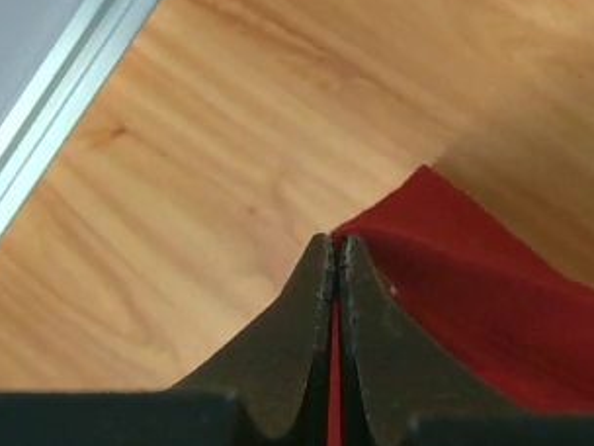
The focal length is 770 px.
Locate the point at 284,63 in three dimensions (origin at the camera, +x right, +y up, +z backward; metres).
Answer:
(-0.005, 0.066, -0.311)

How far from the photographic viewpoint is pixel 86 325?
13.08 inches

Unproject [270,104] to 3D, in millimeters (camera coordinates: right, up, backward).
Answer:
(-11, 49, -312)

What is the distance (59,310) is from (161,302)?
0.046 metres

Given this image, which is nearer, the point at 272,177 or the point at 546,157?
the point at 546,157

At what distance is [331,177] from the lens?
1.007 ft

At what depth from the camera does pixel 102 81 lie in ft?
1.108

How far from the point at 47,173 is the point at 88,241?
0.036m

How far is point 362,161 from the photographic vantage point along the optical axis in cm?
30.4

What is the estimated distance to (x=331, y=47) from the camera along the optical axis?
0.306 metres

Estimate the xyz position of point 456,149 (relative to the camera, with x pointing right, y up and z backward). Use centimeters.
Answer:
(6.2, 2.9, -29.5)

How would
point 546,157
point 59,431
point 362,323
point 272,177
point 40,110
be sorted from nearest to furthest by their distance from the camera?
point 59,431 → point 362,323 → point 546,157 → point 272,177 → point 40,110

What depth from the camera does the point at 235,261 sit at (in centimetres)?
31.7

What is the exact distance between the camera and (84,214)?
1.090ft

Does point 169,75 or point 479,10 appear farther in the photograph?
point 169,75

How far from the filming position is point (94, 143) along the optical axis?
1.086 ft

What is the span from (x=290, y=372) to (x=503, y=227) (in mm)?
219

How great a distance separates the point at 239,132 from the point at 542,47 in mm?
126

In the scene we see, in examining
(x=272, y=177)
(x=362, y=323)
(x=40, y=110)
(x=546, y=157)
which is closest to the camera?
(x=362, y=323)

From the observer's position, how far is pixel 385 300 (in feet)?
0.369

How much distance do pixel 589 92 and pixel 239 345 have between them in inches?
9.07

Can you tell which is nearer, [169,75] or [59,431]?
[59,431]

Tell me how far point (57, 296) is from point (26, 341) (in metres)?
0.024
